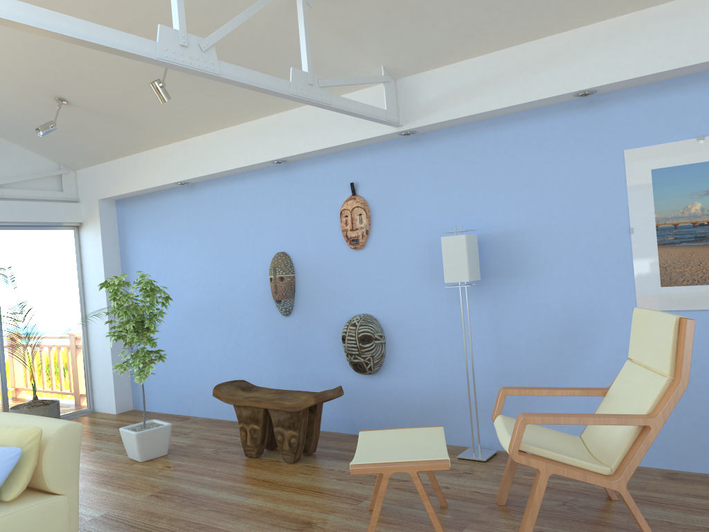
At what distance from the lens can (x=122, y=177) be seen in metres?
6.02

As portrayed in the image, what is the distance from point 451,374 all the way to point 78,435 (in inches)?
93.9

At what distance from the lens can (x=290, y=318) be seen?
5.11 metres

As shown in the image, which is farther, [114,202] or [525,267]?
[114,202]

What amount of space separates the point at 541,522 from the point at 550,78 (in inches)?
95.7

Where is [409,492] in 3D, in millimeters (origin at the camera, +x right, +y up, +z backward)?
(313, -1288, -3489)

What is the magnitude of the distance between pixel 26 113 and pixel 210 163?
1703 millimetres

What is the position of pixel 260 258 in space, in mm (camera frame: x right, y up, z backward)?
(-806, 62, -5274)

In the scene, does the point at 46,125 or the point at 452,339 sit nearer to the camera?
the point at 452,339

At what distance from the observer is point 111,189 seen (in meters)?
6.13

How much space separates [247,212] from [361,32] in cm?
209

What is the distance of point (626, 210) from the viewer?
3.57 meters

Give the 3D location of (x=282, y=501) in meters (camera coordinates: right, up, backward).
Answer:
(-0.42, -1.35, -3.52)

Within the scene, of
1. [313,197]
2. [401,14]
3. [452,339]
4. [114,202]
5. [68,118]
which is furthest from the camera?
[114,202]

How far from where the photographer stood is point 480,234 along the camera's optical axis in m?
4.10

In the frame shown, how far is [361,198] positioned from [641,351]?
7.58 feet

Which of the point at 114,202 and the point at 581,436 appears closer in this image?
the point at 581,436

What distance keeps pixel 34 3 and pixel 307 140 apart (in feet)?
6.49

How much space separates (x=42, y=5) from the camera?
155 inches

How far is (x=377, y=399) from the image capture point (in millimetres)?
4651

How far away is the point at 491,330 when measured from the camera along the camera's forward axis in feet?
13.4

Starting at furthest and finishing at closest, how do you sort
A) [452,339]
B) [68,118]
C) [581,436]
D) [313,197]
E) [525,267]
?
[68,118], [313,197], [452,339], [525,267], [581,436]

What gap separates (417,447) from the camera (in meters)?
3.02
